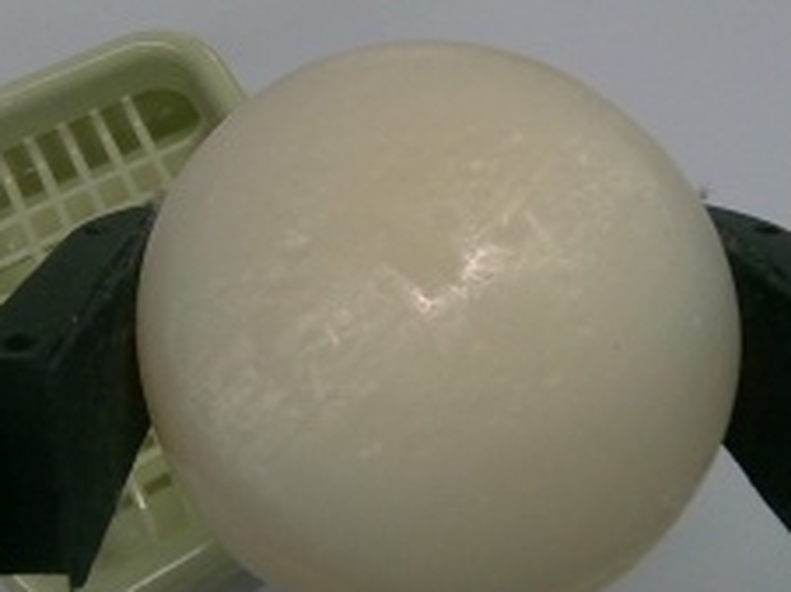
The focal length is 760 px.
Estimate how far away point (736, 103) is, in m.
0.222
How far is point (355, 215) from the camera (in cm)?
6.7
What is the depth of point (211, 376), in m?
0.065
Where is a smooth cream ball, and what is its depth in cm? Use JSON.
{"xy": [439, 341], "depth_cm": 6.3}
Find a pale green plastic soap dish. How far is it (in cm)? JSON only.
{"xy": [64, 148], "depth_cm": 19.2}
